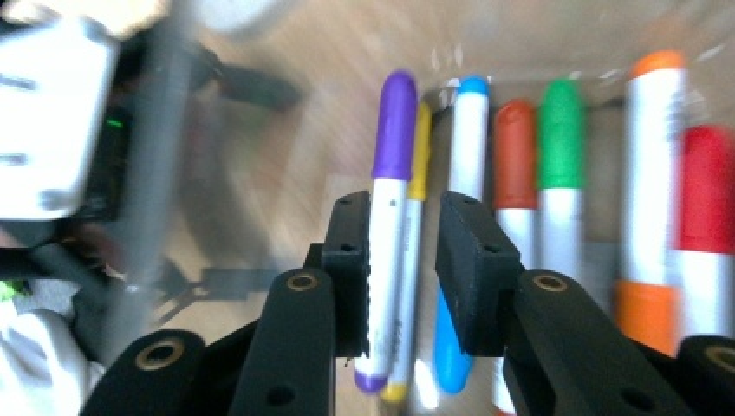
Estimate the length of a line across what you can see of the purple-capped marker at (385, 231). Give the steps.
Physical size ≈ 13.3 cm
Endpoints: (370, 392), (401, 72)
Apparent size = √((401 - 370)² + (392 - 72)²) = 321 px
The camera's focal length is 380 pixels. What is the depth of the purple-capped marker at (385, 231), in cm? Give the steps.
Distance from the camera = focal length · physical size / apparent size = 380 · 13.3 / 321 = 15.7 cm
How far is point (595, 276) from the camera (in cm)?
16.0
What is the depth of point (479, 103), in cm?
17.1
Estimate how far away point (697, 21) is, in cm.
15.8
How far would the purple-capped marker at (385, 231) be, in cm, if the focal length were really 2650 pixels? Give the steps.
Distance from the camera = focal length · physical size / apparent size = 2650 · 13.3 / 321 = 109.8 cm
